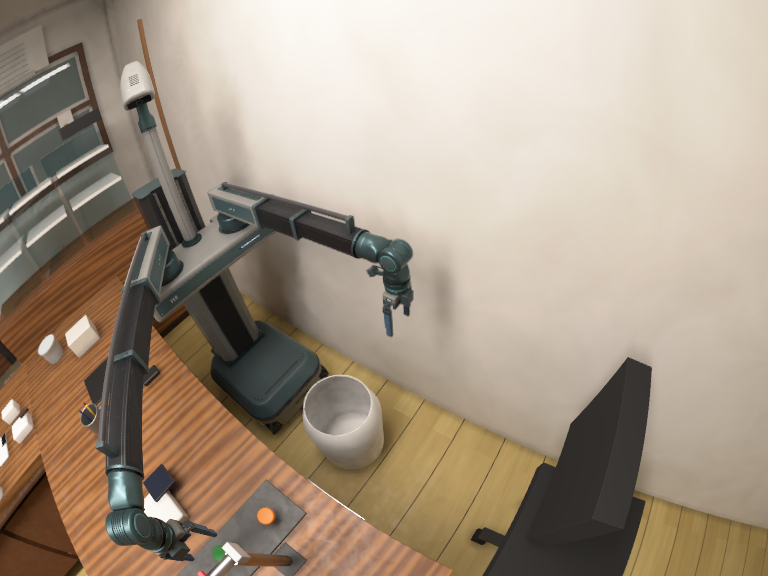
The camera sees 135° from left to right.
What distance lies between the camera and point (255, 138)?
3.765ft

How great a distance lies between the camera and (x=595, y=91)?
0.466 m

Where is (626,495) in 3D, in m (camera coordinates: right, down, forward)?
(0.470, 0.402, 0.413)

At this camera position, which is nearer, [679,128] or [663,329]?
[679,128]

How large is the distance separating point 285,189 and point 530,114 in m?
0.974

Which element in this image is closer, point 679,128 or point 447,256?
point 679,128

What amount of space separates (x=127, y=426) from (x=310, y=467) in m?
1.170

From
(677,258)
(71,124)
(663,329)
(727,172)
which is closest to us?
(727,172)

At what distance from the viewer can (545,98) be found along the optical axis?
540 mm

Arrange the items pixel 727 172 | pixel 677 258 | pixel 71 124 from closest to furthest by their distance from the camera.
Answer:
pixel 727 172
pixel 677 258
pixel 71 124

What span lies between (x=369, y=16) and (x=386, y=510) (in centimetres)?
180.2

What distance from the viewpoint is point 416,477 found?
135.0cm

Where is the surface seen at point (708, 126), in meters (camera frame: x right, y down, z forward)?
(0.630, -0.313, 0.344)

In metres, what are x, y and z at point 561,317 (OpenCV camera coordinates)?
(0.522, 0.087, 0.855)

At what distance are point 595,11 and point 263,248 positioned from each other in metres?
1.713

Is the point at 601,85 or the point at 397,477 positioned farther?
the point at 397,477

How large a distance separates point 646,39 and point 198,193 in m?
2.223

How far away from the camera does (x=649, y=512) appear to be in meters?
0.973

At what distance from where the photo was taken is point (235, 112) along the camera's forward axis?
1114mm

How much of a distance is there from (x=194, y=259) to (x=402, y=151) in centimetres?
79.2

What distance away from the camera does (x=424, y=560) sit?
1.767 feet

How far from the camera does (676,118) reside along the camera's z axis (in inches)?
15.17

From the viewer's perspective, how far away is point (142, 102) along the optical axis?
2.221ft
